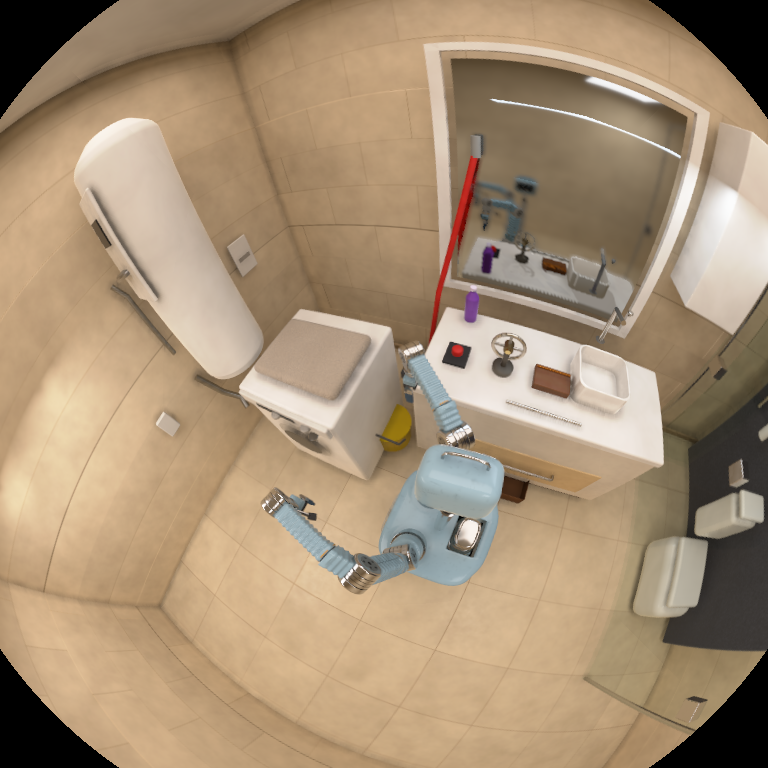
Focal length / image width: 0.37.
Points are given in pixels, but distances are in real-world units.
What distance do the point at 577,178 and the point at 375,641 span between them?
2605 millimetres

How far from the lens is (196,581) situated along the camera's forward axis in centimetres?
145.1

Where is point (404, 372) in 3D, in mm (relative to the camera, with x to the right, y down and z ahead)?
(76, -43, 1037)

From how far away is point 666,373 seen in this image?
127.5cm

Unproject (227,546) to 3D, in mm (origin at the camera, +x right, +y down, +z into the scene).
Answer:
(-1165, 1209, 1624)

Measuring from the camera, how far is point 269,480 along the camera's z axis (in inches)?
75.03

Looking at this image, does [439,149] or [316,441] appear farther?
[316,441]

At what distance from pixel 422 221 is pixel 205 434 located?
1.99 meters

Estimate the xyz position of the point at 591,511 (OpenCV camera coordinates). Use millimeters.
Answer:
(1428, 877, 1426)

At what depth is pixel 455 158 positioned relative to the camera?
1.03m

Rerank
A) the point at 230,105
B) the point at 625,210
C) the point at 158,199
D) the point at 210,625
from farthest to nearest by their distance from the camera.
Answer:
the point at 210,625 > the point at 230,105 > the point at 625,210 > the point at 158,199

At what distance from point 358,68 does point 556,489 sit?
2.65 meters

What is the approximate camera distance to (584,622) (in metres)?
1.00

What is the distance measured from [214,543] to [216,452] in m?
0.73

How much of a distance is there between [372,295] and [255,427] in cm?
145.3

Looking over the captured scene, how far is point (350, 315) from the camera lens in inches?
96.20

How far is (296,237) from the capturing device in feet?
6.25

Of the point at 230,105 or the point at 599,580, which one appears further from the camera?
the point at 599,580

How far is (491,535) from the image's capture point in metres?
1.09

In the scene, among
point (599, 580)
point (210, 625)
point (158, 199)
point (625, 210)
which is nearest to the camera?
point (158, 199)

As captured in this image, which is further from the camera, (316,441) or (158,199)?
(316,441)

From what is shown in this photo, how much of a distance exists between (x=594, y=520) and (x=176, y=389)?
286.2 centimetres

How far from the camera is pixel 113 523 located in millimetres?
1008
